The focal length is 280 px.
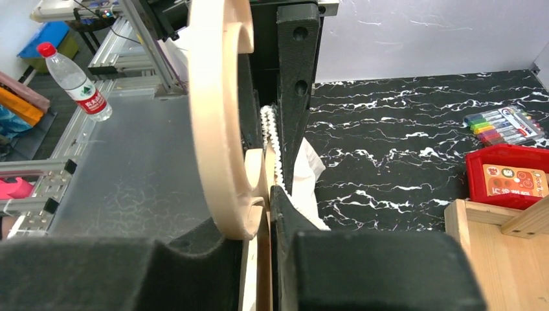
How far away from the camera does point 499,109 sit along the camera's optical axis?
68.1 cm

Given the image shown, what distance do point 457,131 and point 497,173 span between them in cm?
14.1

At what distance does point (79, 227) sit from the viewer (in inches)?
24.34

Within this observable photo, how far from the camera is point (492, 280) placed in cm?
47.8

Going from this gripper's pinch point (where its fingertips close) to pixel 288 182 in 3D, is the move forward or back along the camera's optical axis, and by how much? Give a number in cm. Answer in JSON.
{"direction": "forward", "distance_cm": 4.4}

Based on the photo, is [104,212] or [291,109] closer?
[291,109]

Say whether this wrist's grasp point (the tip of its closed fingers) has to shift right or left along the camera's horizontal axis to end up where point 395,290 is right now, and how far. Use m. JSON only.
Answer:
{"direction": "right", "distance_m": 0.021}

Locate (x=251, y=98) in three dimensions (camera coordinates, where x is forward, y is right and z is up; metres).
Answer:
(0.174, -0.015, 0.037)

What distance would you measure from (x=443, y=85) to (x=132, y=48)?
0.97m

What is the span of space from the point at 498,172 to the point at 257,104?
23.78 inches

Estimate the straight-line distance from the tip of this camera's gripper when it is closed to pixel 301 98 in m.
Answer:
0.06

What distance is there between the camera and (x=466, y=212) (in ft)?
1.70

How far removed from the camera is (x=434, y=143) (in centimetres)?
65.2

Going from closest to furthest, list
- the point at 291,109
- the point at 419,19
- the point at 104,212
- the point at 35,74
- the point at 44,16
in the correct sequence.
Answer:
the point at 291,109
the point at 104,212
the point at 419,19
the point at 44,16
the point at 35,74

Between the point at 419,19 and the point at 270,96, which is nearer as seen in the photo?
the point at 270,96

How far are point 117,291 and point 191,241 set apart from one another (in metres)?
0.05

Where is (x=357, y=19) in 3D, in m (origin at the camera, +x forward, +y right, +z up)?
(0.690, 0.203, 0.344)

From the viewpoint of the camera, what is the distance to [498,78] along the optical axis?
0.75m

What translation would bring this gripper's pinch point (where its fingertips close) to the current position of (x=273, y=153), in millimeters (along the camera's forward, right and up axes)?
(37, 7, 21)

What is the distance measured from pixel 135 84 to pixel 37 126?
1369 mm

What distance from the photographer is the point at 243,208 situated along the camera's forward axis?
76 millimetres

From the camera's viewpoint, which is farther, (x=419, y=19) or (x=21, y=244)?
(x=419, y=19)

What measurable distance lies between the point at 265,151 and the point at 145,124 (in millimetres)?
695

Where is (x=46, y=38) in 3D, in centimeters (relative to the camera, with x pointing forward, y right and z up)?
(211.4, -173.8, 91.3)

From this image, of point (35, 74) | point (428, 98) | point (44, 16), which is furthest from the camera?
point (35, 74)

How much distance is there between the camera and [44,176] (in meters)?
0.70

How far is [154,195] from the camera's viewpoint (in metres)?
0.65
